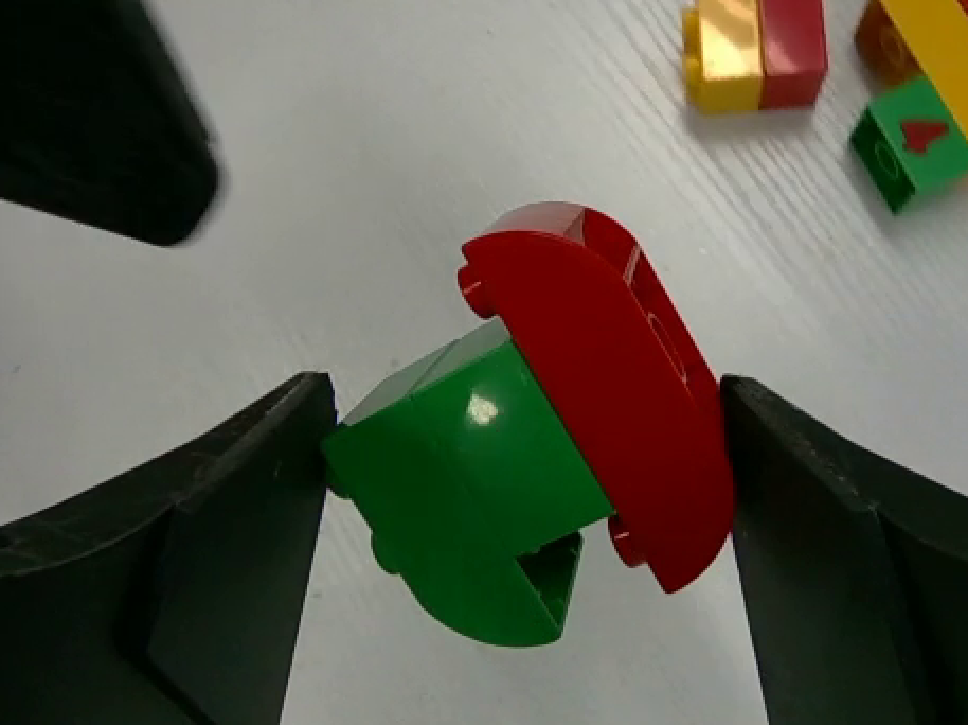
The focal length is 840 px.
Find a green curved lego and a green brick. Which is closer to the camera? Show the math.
Green curved lego: at (456, 461), depth ≈ 12.7 cm
Green brick: at (903, 172), depth ≈ 23.8 cm
Compare the depths: 12.7 < 23.8
Answer: green curved lego
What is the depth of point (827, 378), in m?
0.26
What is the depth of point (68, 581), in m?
0.07
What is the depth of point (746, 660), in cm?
25.1
